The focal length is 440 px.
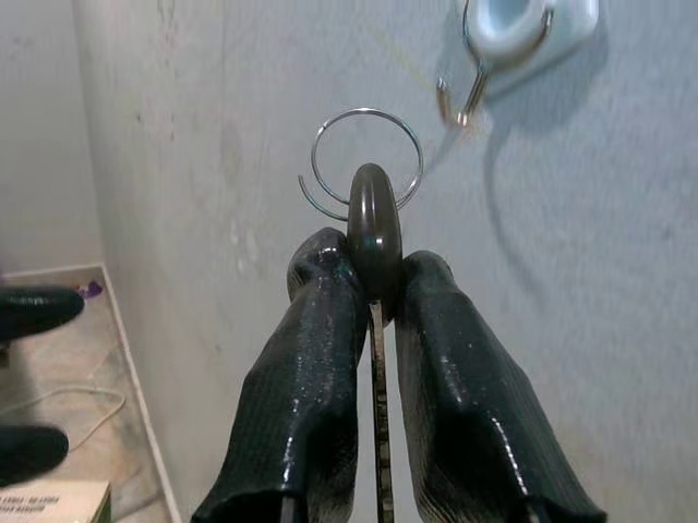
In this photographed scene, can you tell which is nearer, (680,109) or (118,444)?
(680,109)

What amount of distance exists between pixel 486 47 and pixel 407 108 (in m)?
0.042

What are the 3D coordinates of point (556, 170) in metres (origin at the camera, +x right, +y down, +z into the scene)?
(0.060, -0.025, 0.127)

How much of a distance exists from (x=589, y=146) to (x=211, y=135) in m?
0.350

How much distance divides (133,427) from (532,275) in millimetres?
1230

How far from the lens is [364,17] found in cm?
19.0

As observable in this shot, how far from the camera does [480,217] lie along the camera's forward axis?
152mm

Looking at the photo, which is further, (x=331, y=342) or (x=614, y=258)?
(x=614, y=258)

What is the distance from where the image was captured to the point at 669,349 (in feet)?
0.357

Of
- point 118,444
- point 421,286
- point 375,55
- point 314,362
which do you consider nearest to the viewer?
point 314,362

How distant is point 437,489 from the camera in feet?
0.211

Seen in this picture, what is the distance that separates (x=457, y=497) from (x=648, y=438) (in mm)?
84

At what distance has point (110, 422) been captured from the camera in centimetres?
112.7

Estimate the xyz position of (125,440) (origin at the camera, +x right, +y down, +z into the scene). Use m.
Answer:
(-0.550, 0.450, 1.083)

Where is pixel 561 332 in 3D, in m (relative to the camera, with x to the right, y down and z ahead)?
(0.064, 0.023, 0.132)

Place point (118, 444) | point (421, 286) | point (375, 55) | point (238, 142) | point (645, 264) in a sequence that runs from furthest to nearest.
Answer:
point (118, 444), point (238, 142), point (375, 55), point (645, 264), point (421, 286)

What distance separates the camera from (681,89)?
0.101 meters

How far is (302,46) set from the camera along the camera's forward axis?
0.237 metres

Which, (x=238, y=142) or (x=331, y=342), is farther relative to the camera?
(x=238, y=142)

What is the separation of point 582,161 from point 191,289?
50.2cm

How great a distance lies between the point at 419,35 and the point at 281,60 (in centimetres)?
12.3

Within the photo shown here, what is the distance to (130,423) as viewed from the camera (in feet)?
3.713

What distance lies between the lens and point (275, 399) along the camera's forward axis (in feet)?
0.191
